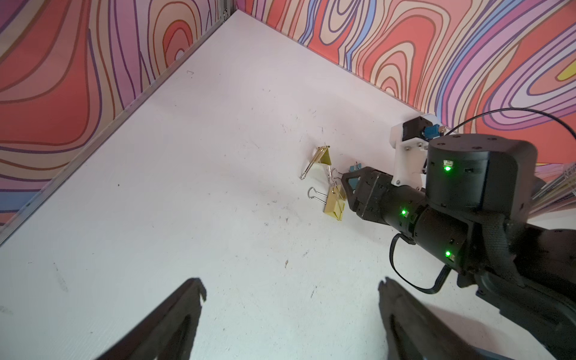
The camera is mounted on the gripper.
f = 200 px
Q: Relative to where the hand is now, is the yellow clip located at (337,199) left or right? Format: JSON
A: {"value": "right"}
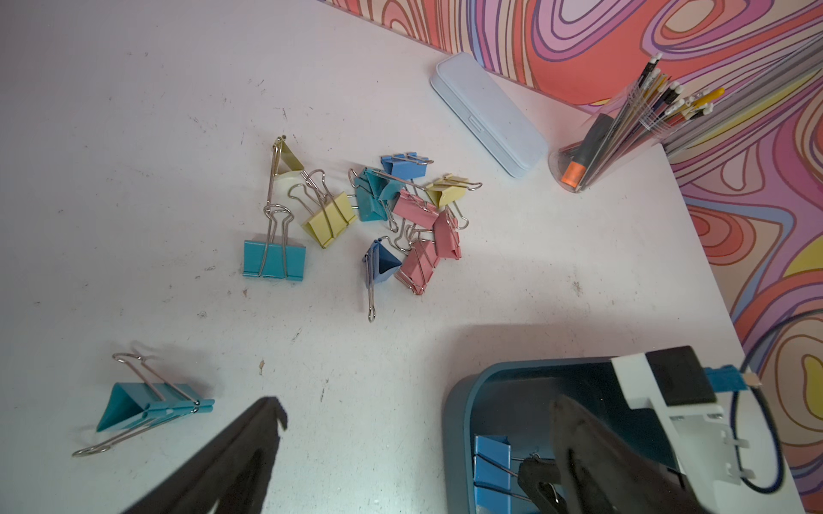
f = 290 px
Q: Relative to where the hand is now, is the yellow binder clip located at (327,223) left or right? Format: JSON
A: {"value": "left"}
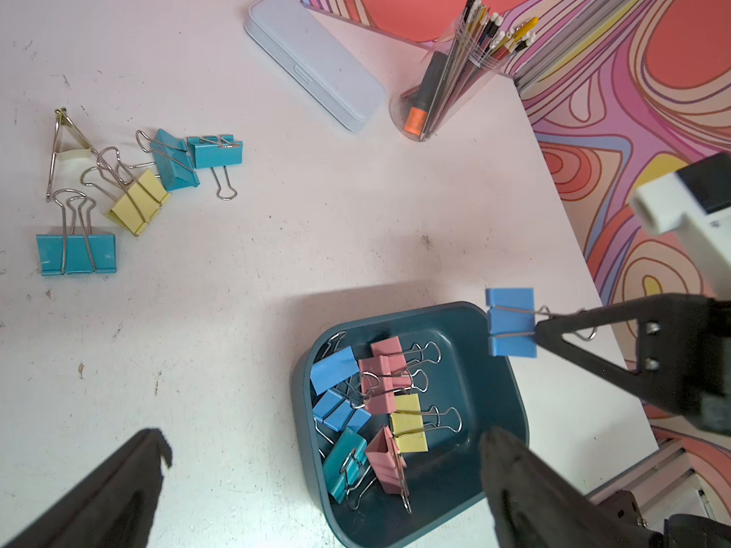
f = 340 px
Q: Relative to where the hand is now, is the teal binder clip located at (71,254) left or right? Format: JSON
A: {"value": "left"}
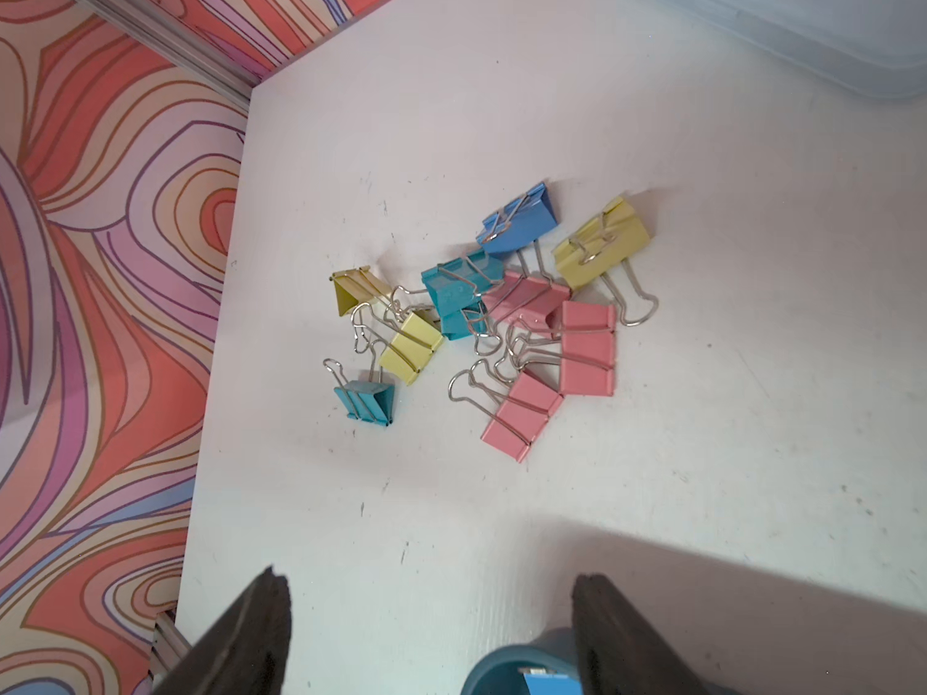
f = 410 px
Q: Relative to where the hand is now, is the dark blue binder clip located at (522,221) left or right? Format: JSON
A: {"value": "right"}
